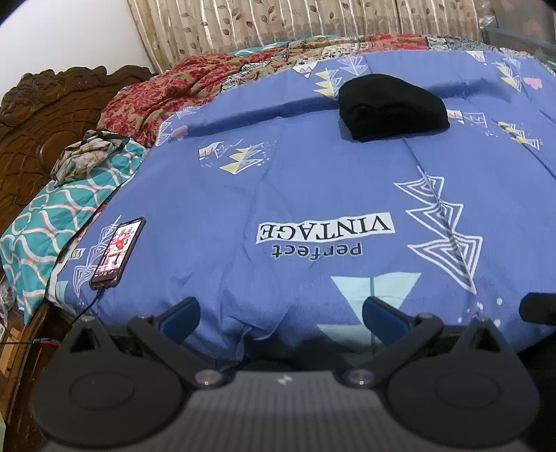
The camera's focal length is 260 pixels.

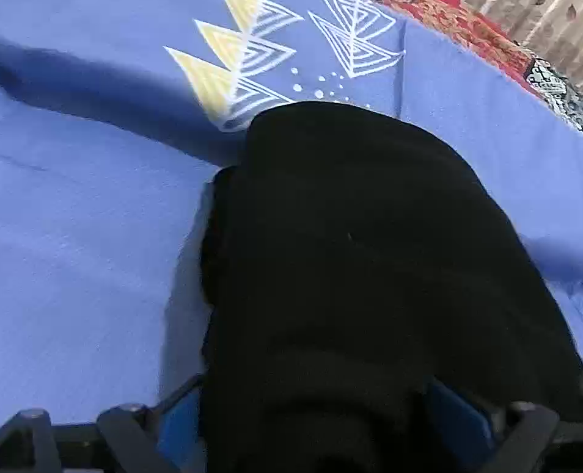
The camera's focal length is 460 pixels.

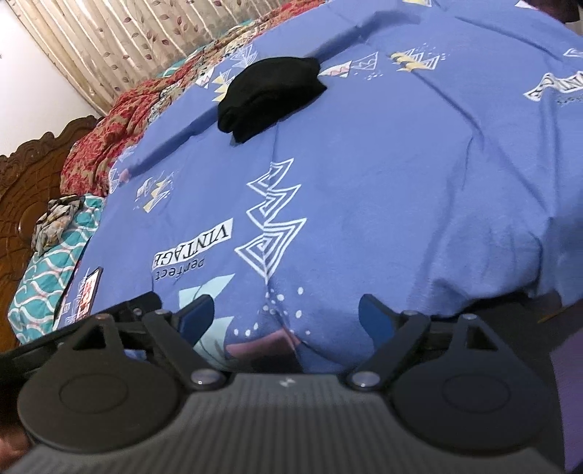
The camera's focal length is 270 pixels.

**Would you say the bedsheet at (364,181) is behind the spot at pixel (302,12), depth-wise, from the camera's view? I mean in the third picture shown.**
No.

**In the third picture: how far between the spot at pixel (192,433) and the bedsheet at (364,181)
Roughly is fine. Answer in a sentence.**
They're about 209 millimetres apart.

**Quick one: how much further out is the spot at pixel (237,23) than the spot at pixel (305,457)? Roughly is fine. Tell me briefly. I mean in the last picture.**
About 956 millimetres further away.

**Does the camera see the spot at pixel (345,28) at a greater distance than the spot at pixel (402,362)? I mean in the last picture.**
Yes.

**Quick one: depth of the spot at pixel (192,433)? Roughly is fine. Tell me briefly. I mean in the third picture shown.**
Approximately 38 millimetres.

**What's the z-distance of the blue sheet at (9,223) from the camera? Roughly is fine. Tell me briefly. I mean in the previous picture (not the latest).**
About 183 millimetres.

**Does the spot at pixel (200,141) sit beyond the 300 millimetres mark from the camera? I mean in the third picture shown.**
Yes.

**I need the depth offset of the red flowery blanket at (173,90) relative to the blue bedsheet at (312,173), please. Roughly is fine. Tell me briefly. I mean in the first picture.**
Just about 418 millimetres.

